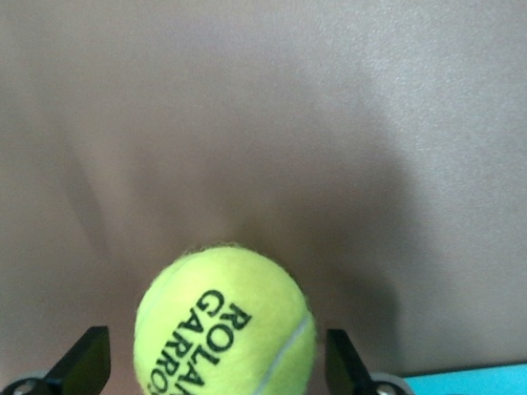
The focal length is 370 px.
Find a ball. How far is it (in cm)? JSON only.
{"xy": [225, 344], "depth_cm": 12.0}
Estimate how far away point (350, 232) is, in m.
0.152
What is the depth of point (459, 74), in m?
0.131
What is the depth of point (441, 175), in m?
0.140
